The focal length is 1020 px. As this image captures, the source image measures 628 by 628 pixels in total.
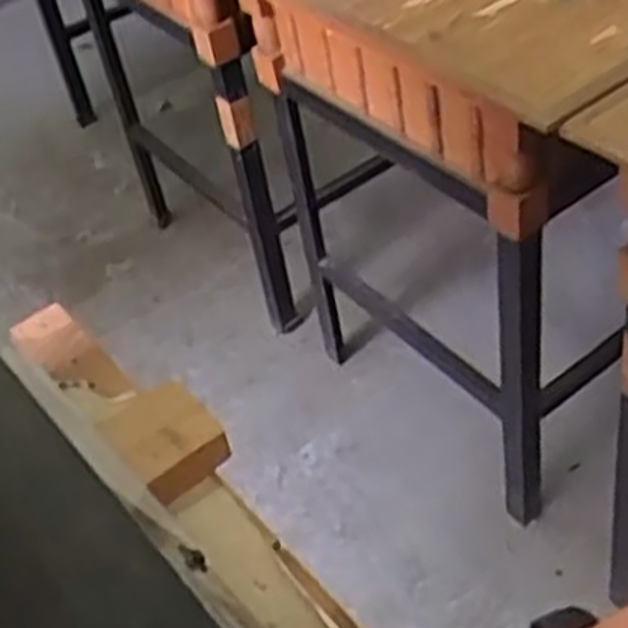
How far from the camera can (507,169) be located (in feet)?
3.458

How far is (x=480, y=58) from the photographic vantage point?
1038 mm

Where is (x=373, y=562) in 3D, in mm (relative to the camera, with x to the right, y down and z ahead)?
(87, 359, 1490)

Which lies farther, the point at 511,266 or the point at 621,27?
the point at 511,266

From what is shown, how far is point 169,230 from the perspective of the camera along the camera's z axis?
2.149 meters

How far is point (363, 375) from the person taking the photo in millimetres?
1757

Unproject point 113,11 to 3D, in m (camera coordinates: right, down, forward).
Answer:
(-0.439, -0.665, 2.209)

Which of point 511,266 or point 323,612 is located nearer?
point 323,612

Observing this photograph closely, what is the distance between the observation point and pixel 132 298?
1.962m

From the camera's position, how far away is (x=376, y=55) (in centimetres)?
118.0

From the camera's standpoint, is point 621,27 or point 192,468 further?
point 621,27

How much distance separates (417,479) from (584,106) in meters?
0.796

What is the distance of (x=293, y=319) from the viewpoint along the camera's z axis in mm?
1858

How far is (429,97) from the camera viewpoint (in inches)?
42.72

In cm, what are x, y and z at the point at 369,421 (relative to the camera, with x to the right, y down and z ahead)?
(9.1, 17.7, 167.5)

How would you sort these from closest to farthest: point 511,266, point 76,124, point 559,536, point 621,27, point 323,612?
point 323,612, point 621,27, point 511,266, point 559,536, point 76,124

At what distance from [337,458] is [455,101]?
0.727 meters

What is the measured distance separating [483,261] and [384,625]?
0.764m

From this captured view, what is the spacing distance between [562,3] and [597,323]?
871 mm

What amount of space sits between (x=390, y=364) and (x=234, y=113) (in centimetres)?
51.9

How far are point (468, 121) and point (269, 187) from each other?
660mm

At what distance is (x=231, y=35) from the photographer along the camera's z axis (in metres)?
1.424

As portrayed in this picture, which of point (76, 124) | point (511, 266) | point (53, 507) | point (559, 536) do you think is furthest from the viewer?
point (76, 124)
